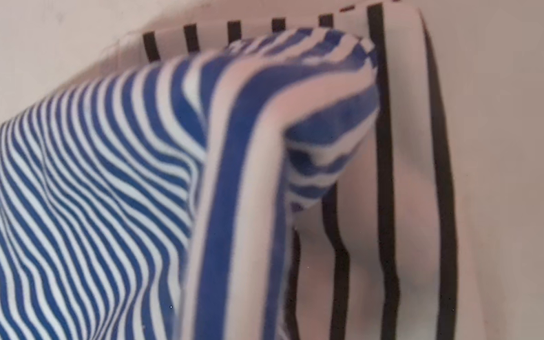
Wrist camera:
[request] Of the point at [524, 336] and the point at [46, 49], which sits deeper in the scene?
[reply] The point at [46, 49]
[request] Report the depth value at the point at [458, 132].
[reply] 17.6 centimeters
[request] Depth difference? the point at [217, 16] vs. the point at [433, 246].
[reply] 5.7 centimeters
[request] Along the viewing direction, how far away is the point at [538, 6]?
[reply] 17.9 centimeters
